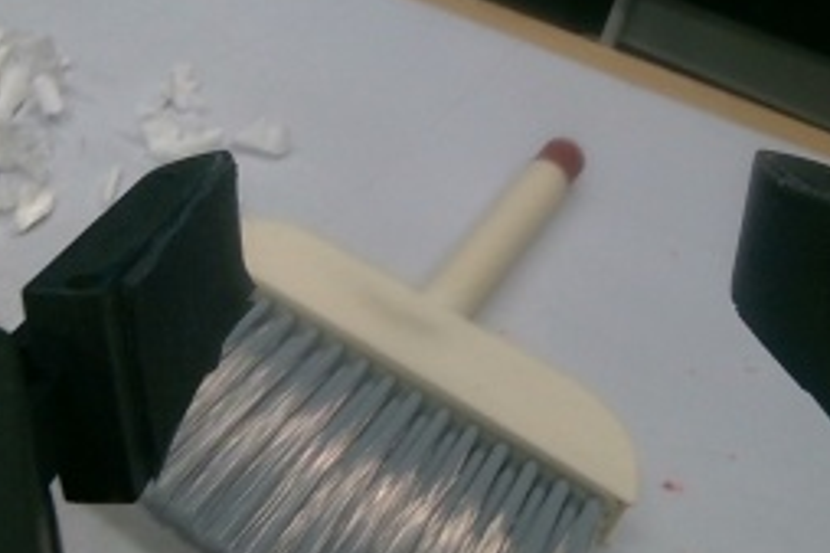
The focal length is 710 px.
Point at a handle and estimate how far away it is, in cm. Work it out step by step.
Pixel: (462, 286)
Opposite edges: (487, 209), (528, 242)
Size in the image = √((528 - 487)² + (242 - 209)²) = 53 px
Actual size ≈ 2.2 cm
Depth = focal length · actual size / size in the image = 710 · 2.2 / 53 = 29.5 cm
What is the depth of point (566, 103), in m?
0.432
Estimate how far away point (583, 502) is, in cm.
20.1
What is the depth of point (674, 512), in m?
0.220
